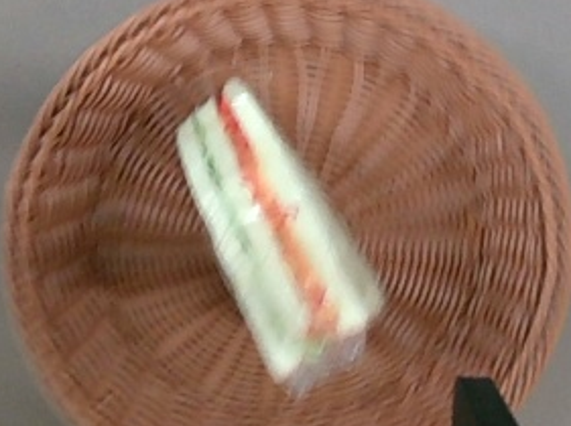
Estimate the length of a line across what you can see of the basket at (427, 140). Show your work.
Physical span ≈ 28.9 cm
Opposite edges: (78, 424), (498, 56)
Span in the image = sqrt((498 - 78)^2 + (424 - 56)^2) = 558 px
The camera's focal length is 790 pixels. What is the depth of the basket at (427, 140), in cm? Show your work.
Depth = focal length * physical span / span in the image = 790 * 28.9 / 558 = 40.9 cm
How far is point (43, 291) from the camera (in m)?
0.413
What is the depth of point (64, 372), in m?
0.416
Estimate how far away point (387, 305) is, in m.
0.453
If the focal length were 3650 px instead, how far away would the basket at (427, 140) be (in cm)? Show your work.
Depth = focal length * physical span / span in the image = 3650 * 28.9 / 558 = 189.0 cm
